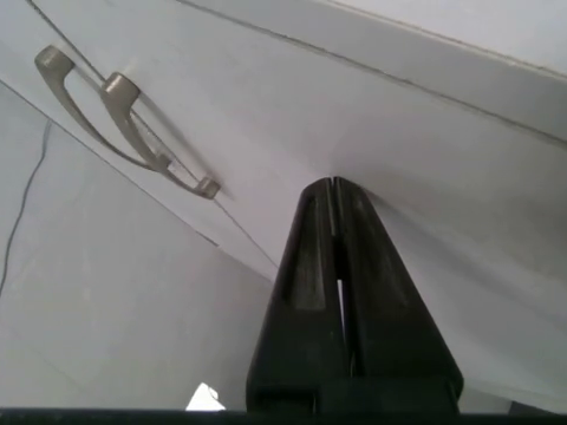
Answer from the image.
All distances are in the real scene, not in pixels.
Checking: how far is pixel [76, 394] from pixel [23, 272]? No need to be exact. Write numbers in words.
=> Thirty-eight centimetres.
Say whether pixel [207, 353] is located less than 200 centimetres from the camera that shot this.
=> Yes.
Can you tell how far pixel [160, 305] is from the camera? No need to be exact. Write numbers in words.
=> Ninety-five centimetres.
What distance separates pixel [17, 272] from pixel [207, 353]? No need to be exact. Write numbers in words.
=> Sixty-two centimetres.
